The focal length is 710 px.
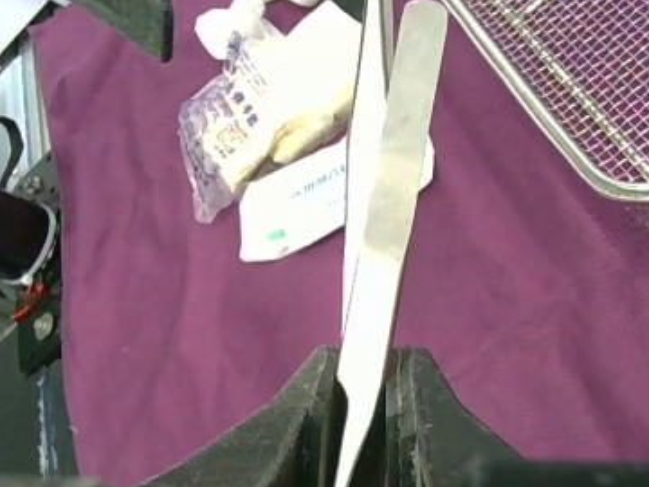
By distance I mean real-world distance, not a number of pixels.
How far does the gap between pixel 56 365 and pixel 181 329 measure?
12.8 cm

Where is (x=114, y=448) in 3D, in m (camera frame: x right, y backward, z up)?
(-0.123, -0.427, -0.121)

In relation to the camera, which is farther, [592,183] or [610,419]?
[610,419]

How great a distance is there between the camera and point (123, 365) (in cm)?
45.2

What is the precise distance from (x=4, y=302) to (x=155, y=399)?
225mm

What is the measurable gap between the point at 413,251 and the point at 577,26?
0.13 m

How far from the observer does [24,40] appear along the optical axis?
775 mm

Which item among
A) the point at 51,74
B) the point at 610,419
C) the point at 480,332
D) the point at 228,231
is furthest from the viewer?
the point at 51,74

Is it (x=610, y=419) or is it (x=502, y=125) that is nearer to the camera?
(x=610, y=419)

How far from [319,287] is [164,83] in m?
0.26

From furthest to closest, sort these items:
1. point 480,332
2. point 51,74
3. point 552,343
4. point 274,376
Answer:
point 51,74 > point 274,376 > point 480,332 > point 552,343

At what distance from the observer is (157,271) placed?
46.6 cm

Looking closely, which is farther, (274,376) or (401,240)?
(274,376)

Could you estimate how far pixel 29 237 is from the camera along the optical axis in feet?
1.76

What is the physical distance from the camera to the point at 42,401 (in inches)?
19.65

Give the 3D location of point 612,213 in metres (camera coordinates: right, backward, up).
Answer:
(0.117, -0.279, 0.012)

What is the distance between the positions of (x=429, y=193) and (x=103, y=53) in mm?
388

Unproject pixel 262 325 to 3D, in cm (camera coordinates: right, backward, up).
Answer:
(-3.3, -38.8, -4.5)

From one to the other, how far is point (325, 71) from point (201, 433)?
0.21 meters

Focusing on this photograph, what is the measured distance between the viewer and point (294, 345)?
0.37 metres

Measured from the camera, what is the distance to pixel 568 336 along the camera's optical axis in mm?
272

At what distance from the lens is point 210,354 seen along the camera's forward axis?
405 millimetres

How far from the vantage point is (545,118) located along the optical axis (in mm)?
242
